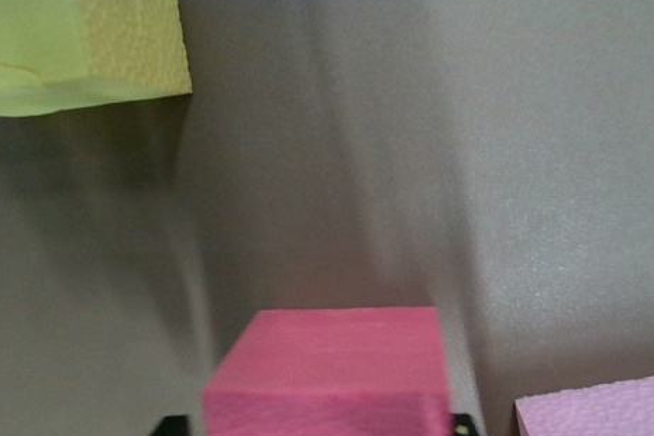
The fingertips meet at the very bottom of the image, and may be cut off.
Question: Lateral shift needed to align the end effector with the red-pink block located at 327,414? I need it in millimeters.
Answer: 4 millimetres to the right

Question: Lateral shift needed to align the end effector with the yellow cube? I need it in millimeters.
Answer: 58 millimetres to the left

